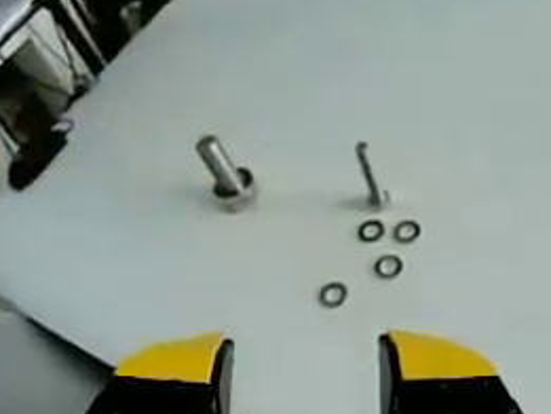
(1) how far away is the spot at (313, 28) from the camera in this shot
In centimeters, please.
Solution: 52.2cm
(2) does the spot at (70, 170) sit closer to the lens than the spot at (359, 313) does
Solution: no
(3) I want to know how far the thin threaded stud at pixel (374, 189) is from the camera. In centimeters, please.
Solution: 30.3cm
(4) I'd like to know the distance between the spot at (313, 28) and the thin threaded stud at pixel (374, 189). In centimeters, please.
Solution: 30.3cm
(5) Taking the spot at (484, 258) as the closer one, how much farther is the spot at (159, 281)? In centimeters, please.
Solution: 9.3cm
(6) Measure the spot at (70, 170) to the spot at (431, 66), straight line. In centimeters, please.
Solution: 44.0cm
